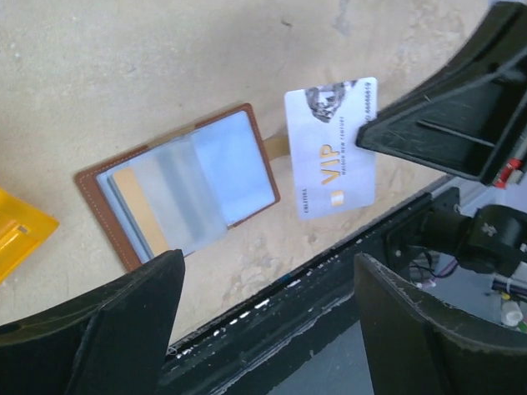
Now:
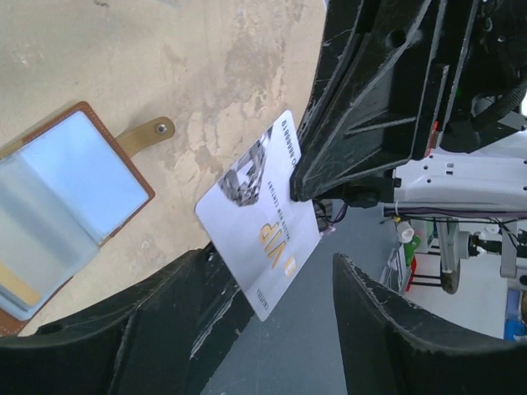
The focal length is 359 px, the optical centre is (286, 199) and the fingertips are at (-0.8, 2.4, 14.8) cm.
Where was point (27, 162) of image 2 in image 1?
[194, 144]
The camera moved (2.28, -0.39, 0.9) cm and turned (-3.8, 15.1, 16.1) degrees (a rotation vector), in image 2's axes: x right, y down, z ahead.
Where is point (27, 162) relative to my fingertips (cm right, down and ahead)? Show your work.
Match in image 1: (194, 144)
Lens distortion: small
Corrected for the turn = (194, 144) rotated by (3.8, -15.1, -16.1) degrees = (65, 157)
Disparity in x = 65 - 27 = 38 px
Pixels from centre = 65 - 286 = -221 px
Depth = (focal length * move right - pixels from centre * move ahead) / disparity = (359 * 2.28 - (-221) * 0.9) / 38 = (818.52 - (-198.9)) / 38 = 1017.42 / 38 = 26.8 cm
Right of the camera: about -19.6 cm
Down from the camera: about -2.8 cm
From the fingertips = (right, down, depth) - fingertips = (-19.6, -2.8, 26.8) - (-0.8, 2.4, 14.8) = (-18.8, -5.2, 12.0) cm
Between the fingers? no
